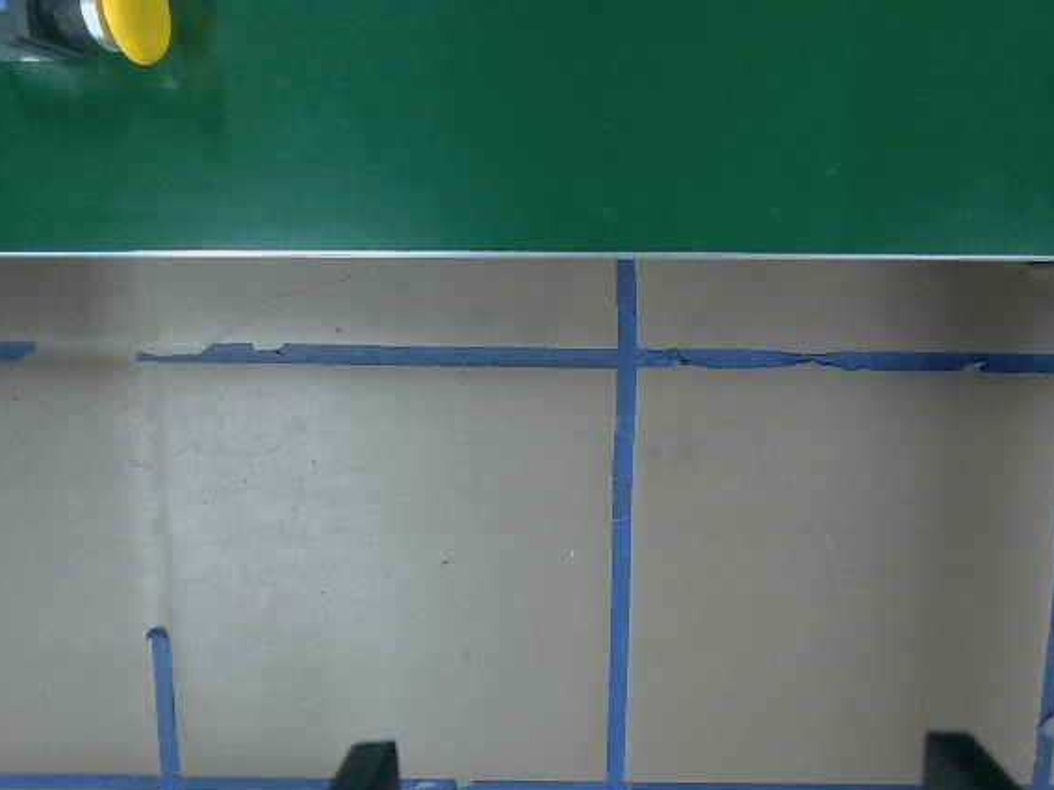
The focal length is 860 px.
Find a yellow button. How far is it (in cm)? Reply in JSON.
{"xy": [153, 36], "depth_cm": 33.8}
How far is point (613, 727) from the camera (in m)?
0.477
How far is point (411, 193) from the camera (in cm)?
35.6
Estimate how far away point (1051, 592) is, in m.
0.463
